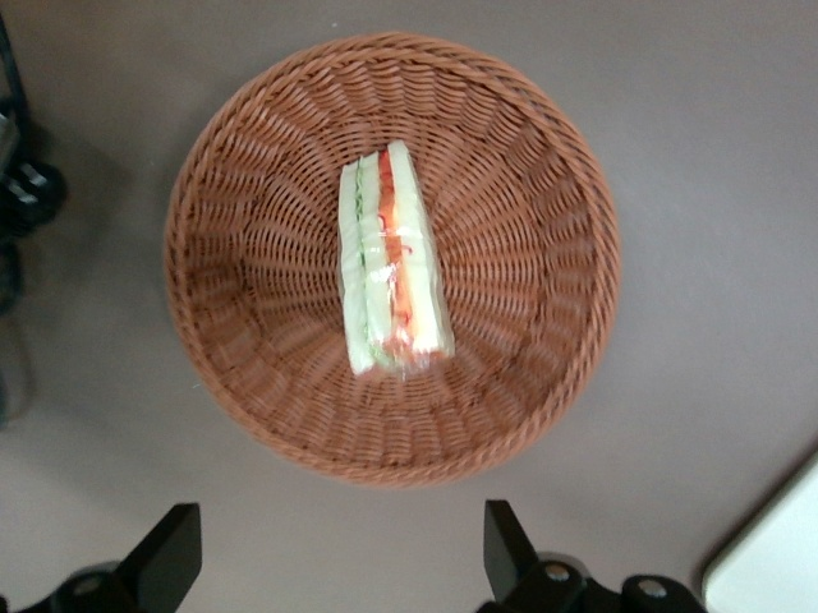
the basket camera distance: 33.8 centimeters
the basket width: 28.7 centimeters
